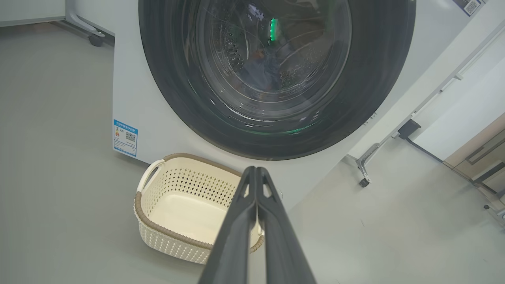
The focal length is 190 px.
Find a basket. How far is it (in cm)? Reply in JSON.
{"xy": [183, 199], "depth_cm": 49.1}
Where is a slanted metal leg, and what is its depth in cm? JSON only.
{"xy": [365, 156], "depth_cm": 114.6}
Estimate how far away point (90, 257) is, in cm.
32.1
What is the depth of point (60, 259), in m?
0.292
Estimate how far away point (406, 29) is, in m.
0.291
